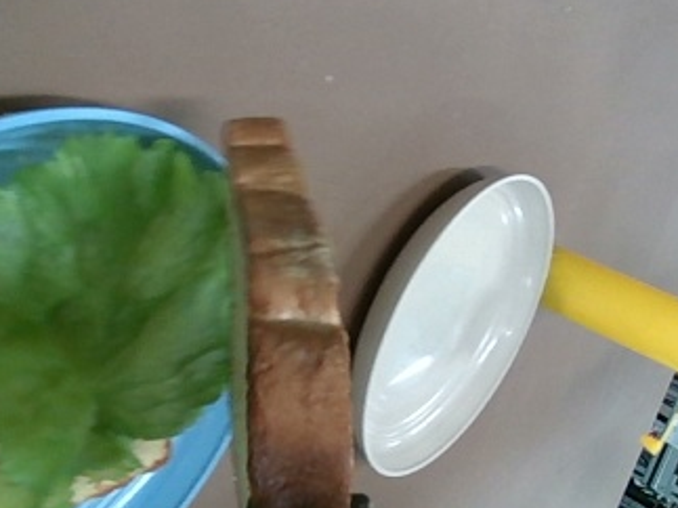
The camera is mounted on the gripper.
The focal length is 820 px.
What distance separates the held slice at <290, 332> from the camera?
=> Approximately 14.6 cm
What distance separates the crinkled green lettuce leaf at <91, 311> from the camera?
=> Approximately 26.1 cm
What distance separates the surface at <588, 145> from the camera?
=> Approximately 62.6 cm
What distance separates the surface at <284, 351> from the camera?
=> Approximately 14.2 cm
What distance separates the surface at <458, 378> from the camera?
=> Approximately 56.7 cm
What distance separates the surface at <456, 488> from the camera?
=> Approximately 70.0 cm
